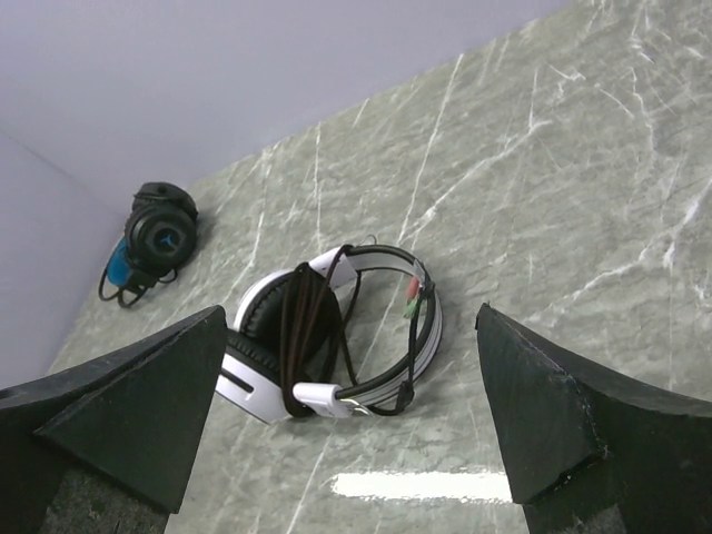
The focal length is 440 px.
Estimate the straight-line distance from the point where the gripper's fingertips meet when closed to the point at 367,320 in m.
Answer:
0.281

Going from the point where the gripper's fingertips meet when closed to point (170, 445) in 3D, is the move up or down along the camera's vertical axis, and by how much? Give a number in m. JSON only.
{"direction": "down", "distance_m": 0.027}

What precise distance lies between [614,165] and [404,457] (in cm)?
29.9

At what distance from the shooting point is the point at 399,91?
623 millimetres

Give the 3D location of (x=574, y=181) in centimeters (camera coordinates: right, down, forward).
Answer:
(18.6, -7.3, 38.5)

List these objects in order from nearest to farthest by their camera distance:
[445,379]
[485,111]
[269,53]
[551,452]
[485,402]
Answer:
[551,452] < [485,402] < [445,379] < [485,111] < [269,53]

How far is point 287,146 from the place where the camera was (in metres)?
0.726

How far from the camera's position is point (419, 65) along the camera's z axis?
0.616 m

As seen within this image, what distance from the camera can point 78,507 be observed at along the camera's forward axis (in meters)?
0.076

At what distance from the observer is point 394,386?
33.6 cm

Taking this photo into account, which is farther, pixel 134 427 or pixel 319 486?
pixel 319 486

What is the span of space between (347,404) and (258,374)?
0.075 metres

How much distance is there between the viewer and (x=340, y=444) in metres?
0.370

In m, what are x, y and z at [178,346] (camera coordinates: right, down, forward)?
(-0.048, 0.021, 0.113)

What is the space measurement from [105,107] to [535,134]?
0.695 metres

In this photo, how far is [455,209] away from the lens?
1.454 feet

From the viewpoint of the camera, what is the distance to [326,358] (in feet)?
1.357

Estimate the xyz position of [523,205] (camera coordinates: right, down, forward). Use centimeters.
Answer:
(14.6, -5.5, 40.1)

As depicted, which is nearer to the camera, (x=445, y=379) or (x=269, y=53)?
(x=445, y=379)

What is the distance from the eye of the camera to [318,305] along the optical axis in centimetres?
38.1

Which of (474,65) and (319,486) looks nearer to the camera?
(319,486)

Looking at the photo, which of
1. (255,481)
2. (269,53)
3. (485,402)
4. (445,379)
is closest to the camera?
(485,402)

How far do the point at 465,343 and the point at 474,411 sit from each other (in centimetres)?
5.6

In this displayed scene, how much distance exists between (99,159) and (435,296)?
2.567 ft

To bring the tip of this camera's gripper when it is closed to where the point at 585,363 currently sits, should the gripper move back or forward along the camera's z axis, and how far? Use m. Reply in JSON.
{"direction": "back", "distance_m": 0.054}

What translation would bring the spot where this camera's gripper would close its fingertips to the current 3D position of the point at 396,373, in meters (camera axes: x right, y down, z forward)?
(0.030, 0.064, 0.184)

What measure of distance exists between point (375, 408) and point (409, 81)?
0.468 metres
